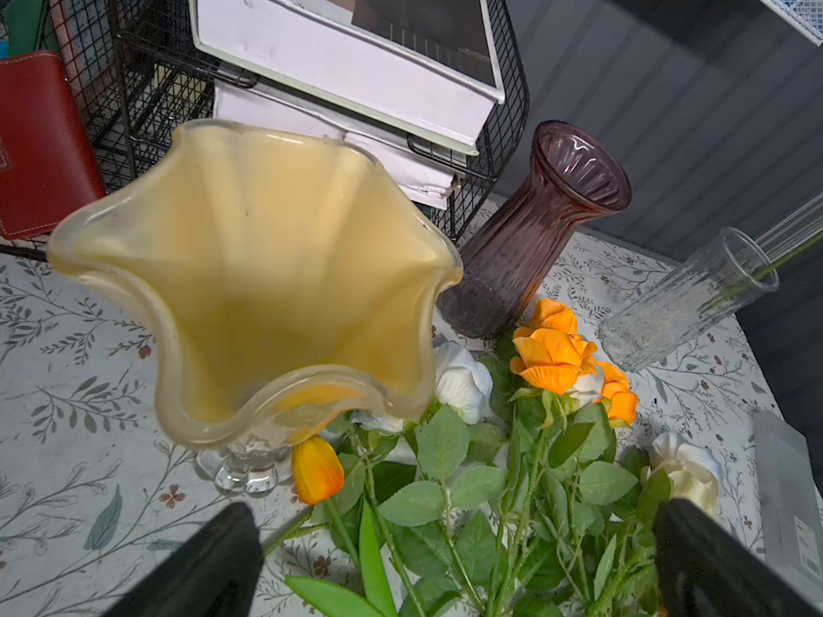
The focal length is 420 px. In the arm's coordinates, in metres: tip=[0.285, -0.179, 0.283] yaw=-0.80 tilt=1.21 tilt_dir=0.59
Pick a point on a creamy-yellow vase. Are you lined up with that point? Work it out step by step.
Creamy-yellow vase: pixel (257, 273)
Going straight down, the gripper lands at: (287, 614)
Offset right in the image ≈ -0.071 m
Offset up in the image ≈ 0.133 m
Image right, in the arm's axes = (cos(yaw), sin(yaw)) = (cos(-0.80), sin(-0.80)) = (0.697, -0.717)
Image up, in the arm's axes = (-sin(yaw), cos(yaw)) = (0.717, 0.697)
Move = offset right × image right + offset up × image up = -0.071 × (0.697, -0.717) + 0.133 × (0.717, 0.697) = (0.046, 0.144) m
Goal = tip + move = (0.285, -0.179) + (0.046, 0.144) = (0.331, -0.035) m
Distance to move = √(0.046² + 0.144²) = 0.151 m
Lined up (within 0.02 m)? 0.151 ≥ 0.02, so no
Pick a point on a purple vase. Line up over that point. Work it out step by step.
Purple vase: pixel (542, 228)
Going straight down, the gripper lands at: (287, 614)
Offset right in the image ≈ 0.136 m
Offset up in the image ≈ 0.250 m
Image right, in the arm's axes = (cos(yaw), sin(yaw)) = (cos(-0.80), sin(-0.80)) = (0.697, -0.717)
Image up, in the arm's axes = (-sin(yaw), cos(yaw)) = (0.717, 0.697)
Move = offset right × image right + offset up × image up = 0.136 × (0.697, -0.717) + 0.250 × (0.717, 0.697) = (0.274, 0.077) m
Goal = tip + move = (0.285, -0.179) + (0.274, 0.077) = (0.559, -0.102) m
Distance to move = √(0.274² + 0.077²) = 0.285 m
Lined up before moving (within 0.02 m)? 0.285 ≥ 0.02, so no
